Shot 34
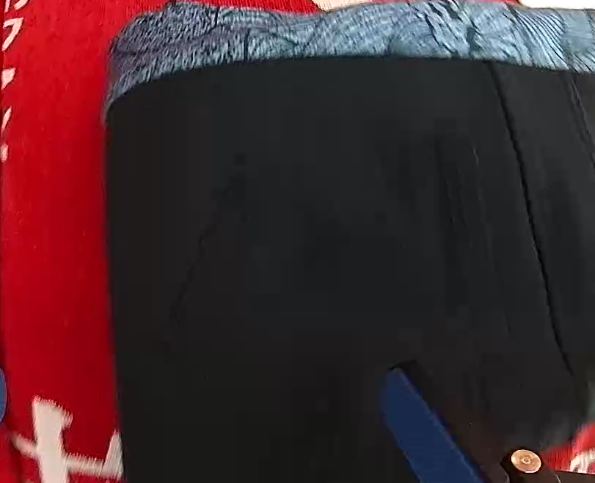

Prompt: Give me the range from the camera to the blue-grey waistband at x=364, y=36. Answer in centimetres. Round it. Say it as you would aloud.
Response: Fifteen centimetres.

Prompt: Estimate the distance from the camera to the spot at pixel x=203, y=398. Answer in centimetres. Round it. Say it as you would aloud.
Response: Thirteen centimetres.

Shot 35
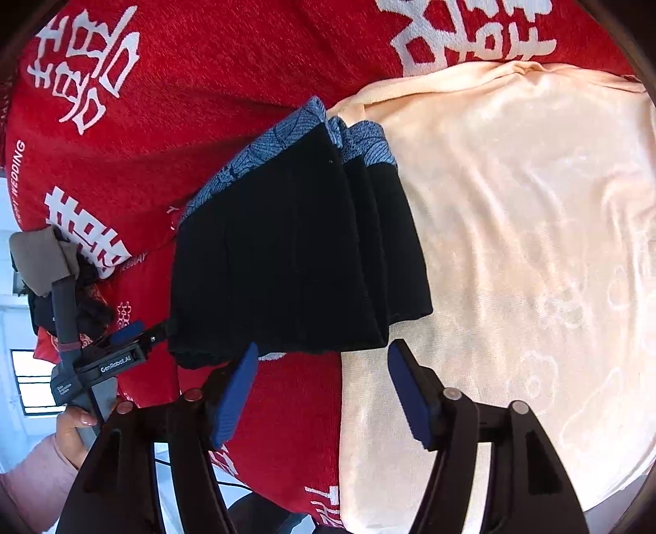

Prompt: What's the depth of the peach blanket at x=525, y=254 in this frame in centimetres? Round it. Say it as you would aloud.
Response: Thirteen centimetres.

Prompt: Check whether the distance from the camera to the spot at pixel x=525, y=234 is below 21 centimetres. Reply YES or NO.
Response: YES.

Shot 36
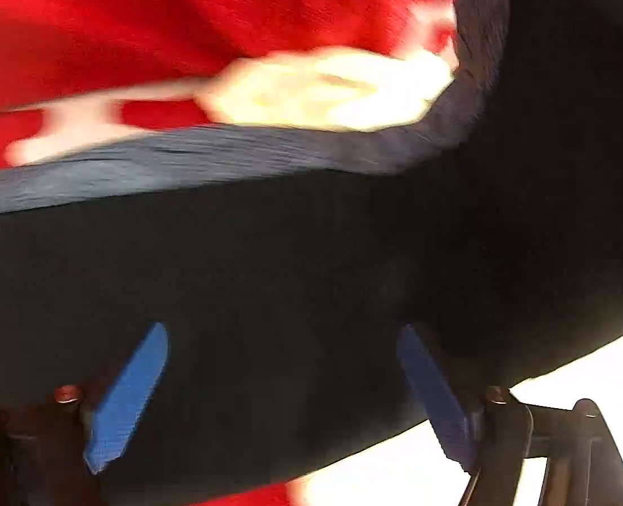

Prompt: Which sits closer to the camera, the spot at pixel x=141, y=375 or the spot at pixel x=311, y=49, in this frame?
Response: The spot at pixel x=141, y=375.

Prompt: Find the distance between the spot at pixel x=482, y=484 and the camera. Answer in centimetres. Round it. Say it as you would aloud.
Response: Five centimetres.

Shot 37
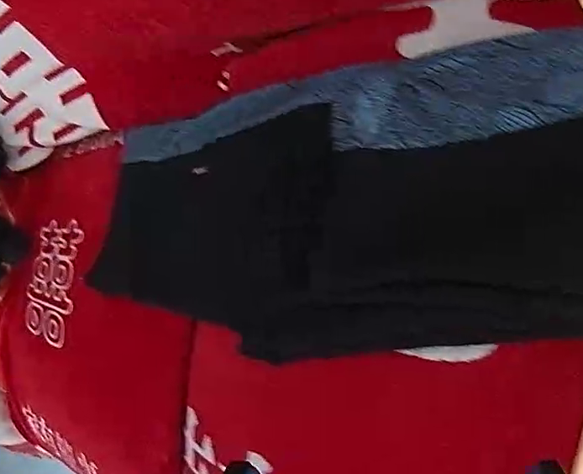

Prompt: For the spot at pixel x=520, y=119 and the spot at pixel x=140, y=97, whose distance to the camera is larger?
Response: The spot at pixel x=140, y=97.

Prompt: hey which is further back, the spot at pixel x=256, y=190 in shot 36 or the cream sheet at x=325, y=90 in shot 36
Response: The cream sheet at x=325, y=90 in shot 36.

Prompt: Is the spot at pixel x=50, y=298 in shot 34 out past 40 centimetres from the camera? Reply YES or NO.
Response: NO.

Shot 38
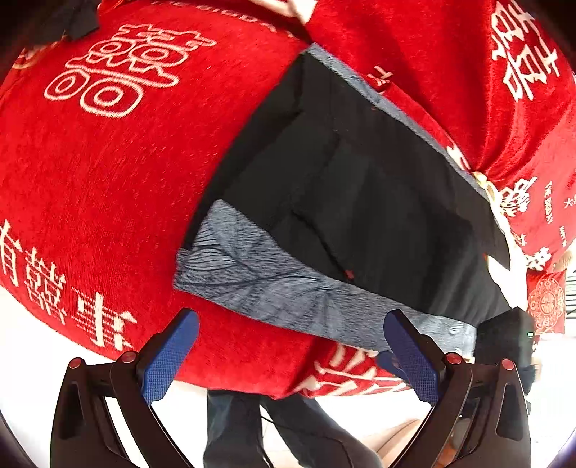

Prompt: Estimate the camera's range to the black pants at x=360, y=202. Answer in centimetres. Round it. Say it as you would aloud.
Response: Twenty-three centimetres.

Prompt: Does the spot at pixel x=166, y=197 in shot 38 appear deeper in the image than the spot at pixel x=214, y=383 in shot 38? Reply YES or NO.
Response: NO.

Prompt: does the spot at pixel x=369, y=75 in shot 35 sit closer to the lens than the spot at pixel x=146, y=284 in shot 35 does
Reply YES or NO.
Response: YES.

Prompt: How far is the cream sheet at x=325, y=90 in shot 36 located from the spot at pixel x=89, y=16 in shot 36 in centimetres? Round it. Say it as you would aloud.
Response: Fourteen centimetres.

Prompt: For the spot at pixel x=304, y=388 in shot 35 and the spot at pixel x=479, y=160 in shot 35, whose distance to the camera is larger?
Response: The spot at pixel x=304, y=388 in shot 35.

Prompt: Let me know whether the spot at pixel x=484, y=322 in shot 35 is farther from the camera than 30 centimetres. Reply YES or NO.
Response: NO.

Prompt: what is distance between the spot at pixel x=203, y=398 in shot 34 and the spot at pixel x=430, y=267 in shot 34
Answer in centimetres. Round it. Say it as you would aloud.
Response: Eight centimetres.

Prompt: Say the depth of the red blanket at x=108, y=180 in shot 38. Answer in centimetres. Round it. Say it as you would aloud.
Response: Fourteen centimetres.

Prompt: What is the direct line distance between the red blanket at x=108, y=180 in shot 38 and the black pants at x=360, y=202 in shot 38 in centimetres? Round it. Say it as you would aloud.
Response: Twenty-five centimetres.

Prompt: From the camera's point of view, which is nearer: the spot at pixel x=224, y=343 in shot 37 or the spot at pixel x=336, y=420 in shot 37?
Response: The spot at pixel x=336, y=420 in shot 37.

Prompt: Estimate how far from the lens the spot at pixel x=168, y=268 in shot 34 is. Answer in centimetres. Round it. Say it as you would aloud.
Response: Thirteen centimetres.

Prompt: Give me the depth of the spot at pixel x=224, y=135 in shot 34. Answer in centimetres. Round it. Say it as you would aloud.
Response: Fourteen centimetres.

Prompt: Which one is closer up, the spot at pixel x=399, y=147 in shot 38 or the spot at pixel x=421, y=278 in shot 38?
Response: The spot at pixel x=421, y=278 in shot 38.

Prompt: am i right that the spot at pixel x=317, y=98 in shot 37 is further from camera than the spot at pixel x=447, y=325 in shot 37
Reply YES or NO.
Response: YES.

